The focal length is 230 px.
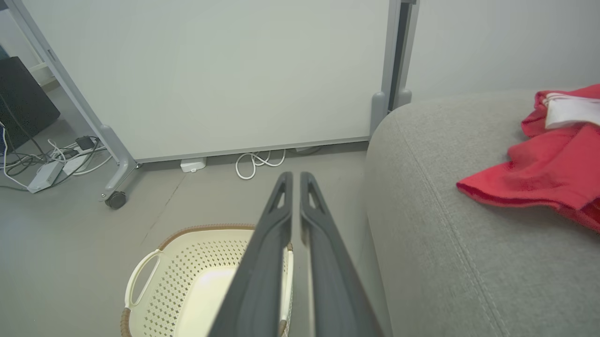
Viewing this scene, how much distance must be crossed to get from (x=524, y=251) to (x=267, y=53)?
66.4cm

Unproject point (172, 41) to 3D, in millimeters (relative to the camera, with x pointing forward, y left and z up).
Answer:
(620, 347, 347)

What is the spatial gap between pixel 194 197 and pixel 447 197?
0.771m

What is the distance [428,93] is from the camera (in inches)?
28.25

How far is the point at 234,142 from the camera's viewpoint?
844 millimetres

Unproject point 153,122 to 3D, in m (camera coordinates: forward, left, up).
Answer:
(0.791, 0.504, 0.154)

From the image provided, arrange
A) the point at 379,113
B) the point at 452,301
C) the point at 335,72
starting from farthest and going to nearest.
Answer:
the point at 379,113 → the point at 335,72 → the point at 452,301

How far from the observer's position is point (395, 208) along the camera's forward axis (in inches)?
12.92

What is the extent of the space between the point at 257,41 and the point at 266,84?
12.2 centimetres

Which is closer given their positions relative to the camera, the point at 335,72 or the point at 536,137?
the point at 536,137

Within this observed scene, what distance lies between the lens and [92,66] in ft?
2.173

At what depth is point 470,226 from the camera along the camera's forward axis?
0.223 meters

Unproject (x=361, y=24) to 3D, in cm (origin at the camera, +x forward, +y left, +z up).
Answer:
(59.4, -16.6, 37.5)

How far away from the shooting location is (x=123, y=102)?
740 millimetres

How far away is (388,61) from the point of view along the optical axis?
655 millimetres

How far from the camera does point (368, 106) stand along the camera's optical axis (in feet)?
2.452

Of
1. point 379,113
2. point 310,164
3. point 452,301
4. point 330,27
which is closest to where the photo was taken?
point 452,301

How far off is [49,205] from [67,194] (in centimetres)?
7.2

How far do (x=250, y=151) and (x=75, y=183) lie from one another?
0.802m

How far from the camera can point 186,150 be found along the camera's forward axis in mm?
869

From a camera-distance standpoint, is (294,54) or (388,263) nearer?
(388,263)

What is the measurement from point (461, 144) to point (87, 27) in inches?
36.09

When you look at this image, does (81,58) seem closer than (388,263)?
No
